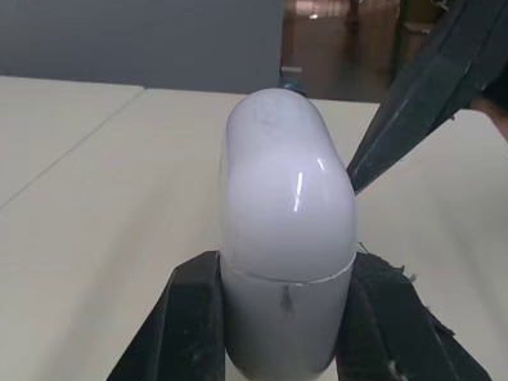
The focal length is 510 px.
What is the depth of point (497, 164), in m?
0.446
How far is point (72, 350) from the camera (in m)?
0.243
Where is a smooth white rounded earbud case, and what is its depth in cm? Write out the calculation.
Pixel: (287, 207)
Endpoints: (223, 239), (356, 239)
Size in the image = 356 - 223 = 133 px
Actual size ≈ 2.0 cm
Distance from the camera = focal length * actual size / size in the image = 510 * 2.0 / 133 = 7.7 cm
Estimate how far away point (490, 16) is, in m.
0.103
